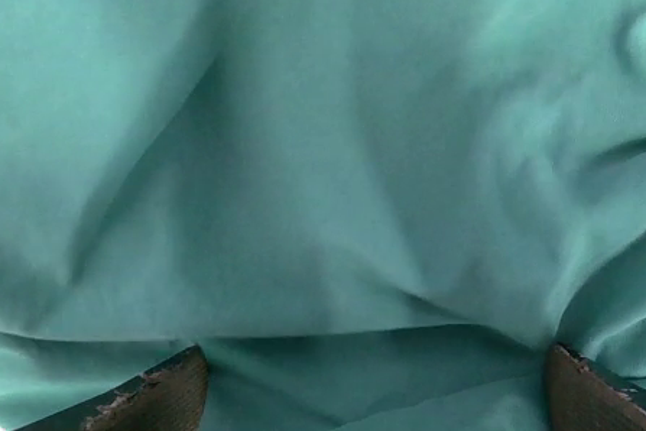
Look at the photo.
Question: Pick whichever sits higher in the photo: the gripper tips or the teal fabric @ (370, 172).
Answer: the teal fabric @ (370, 172)

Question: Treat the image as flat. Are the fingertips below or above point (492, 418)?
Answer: above

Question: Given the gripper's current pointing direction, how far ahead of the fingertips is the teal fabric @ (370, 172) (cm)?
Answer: 2.6

